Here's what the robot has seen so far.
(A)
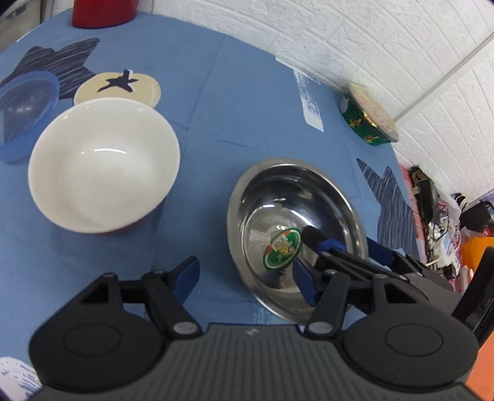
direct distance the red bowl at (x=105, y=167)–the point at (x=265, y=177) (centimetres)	13.9
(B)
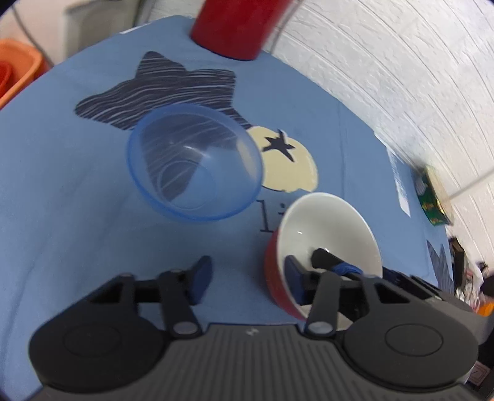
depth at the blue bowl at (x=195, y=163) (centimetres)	20.6
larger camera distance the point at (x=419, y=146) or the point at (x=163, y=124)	point at (x=419, y=146)
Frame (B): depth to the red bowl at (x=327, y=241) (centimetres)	20.1
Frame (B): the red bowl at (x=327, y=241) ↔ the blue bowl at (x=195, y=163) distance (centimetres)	14.1
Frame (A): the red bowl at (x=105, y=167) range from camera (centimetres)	16.0
